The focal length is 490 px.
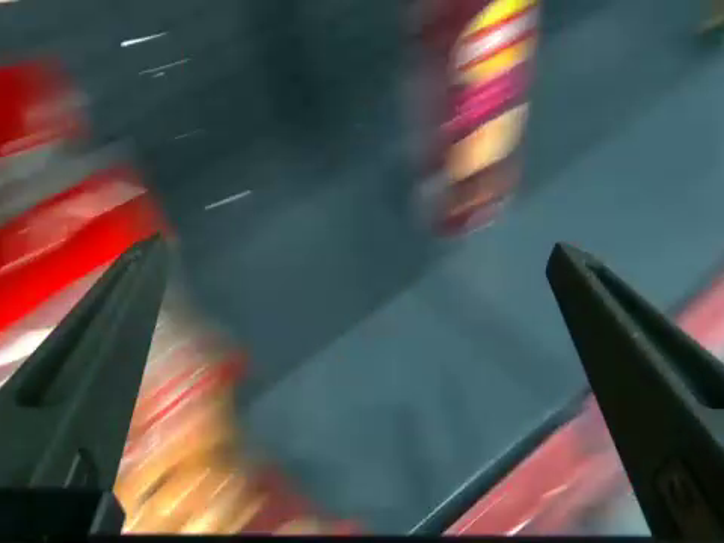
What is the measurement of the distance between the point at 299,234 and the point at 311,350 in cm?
12.4

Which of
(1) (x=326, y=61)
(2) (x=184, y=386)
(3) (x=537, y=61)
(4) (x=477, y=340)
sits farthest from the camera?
(3) (x=537, y=61)

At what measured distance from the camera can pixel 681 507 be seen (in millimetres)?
82

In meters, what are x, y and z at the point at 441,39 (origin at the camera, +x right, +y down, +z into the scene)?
(0.046, -0.135, 0.298)

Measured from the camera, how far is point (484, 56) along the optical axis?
0.302 meters

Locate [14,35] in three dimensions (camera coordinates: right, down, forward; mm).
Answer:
(-203, -138, 280)

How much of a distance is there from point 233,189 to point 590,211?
29.7 centimetres

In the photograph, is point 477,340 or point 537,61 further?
point 537,61

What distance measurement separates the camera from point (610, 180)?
437 mm

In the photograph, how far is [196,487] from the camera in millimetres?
245

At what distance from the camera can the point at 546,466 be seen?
30.6cm

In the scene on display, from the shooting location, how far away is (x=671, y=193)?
1.365 ft

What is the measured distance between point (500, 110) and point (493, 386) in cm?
18.1

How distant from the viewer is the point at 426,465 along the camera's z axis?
305 millimetres

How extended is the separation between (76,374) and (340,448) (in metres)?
0.260

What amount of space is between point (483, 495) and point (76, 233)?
275 mm

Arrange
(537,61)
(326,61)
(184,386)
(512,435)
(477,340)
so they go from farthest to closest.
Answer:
(537,61) > (326,61) > (477,340) > (512,435) > (184,386)

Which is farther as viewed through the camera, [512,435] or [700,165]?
[700,165]

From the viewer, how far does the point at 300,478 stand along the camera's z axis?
309 mm

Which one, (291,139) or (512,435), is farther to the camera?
(291,139)

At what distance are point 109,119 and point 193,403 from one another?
0.207m

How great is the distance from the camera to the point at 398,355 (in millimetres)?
356

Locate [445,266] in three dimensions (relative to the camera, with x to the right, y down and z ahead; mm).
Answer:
(65, -3, 402)
